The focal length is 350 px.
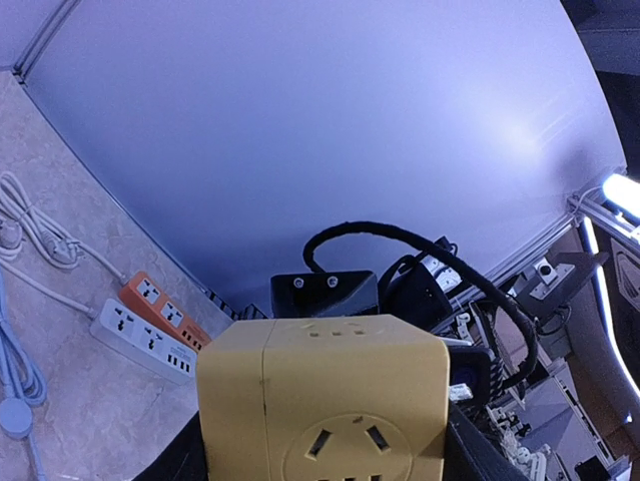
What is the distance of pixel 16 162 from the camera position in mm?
388

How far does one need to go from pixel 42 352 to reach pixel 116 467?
0.15m

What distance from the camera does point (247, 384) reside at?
0.07 m

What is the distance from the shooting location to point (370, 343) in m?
0.08

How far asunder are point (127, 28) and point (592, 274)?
1.02 meters

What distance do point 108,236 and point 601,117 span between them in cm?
101.5

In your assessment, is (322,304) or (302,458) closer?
(302,458)

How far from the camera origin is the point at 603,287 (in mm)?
3236

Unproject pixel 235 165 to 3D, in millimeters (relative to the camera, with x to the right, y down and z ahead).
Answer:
(-153, -136, 623)

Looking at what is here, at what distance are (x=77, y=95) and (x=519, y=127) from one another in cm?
88.2

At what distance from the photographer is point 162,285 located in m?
0.56

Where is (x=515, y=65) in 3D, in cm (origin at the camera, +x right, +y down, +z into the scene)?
(37.3, -33.4, 54.9)

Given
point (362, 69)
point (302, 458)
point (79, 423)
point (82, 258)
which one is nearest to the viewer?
point (302, 458)

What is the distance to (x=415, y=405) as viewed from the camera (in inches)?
2.83

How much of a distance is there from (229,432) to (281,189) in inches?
23.39

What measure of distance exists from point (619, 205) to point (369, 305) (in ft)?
2.11

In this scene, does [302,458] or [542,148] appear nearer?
[302,458]

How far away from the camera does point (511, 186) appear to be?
2.156 ft

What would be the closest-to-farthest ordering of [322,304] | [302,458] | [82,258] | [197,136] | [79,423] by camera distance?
[302,458], [322,304], [79,423], [82,258], [197,136]

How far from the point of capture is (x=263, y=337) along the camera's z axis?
84mm

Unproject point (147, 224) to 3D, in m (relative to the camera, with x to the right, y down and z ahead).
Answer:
(-0.351, -0.032, 0.664)

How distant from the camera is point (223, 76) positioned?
0.56m

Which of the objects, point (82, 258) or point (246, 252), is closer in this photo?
point (82, 258)
